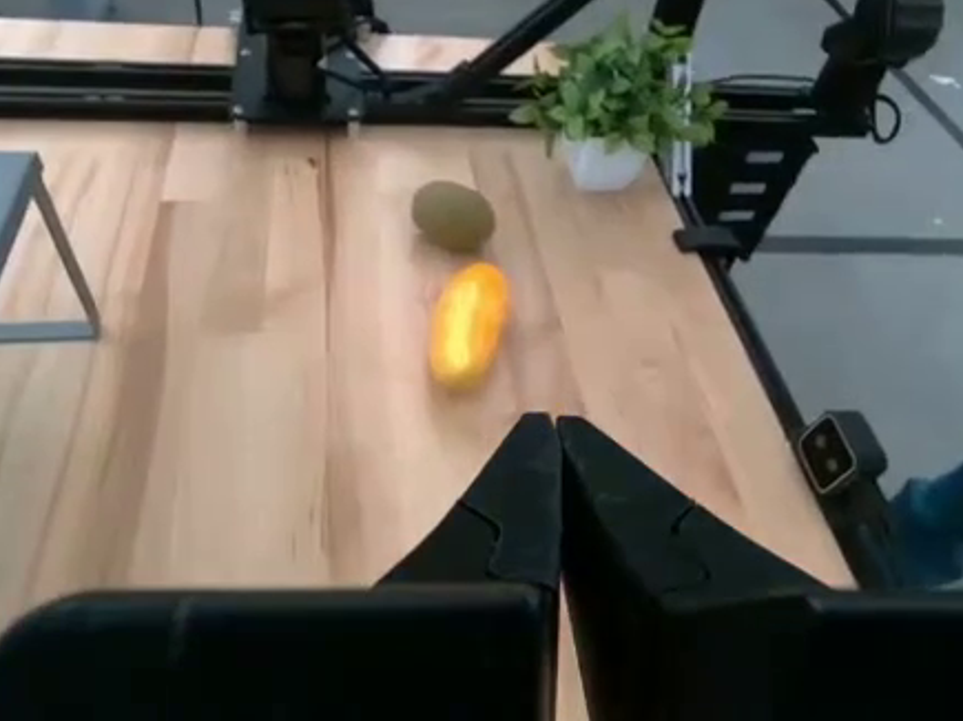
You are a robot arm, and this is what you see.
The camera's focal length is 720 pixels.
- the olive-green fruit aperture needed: 7.0 centimetres.
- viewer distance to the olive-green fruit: 59.0 centimetres.
